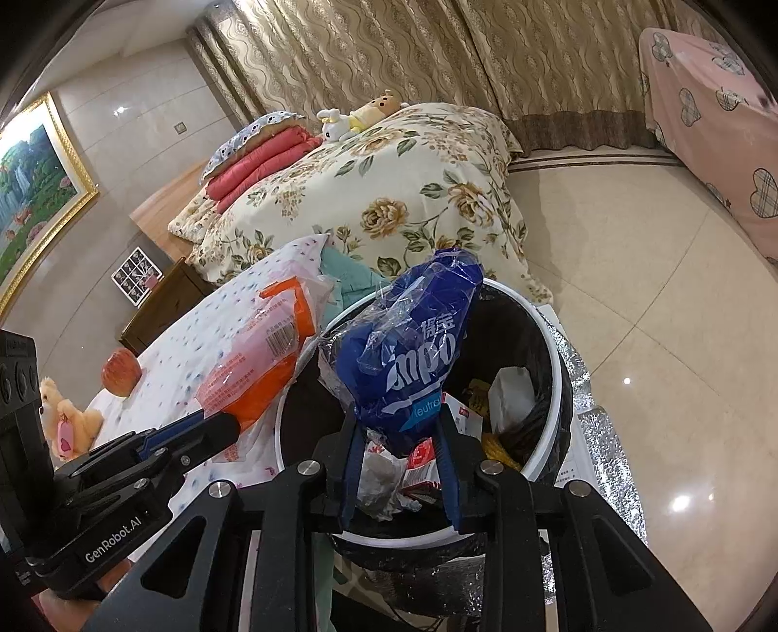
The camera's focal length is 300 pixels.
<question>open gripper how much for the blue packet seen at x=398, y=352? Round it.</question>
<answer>4 centimetres</answer>
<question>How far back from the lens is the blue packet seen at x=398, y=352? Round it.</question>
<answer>10 centimetres</answer>
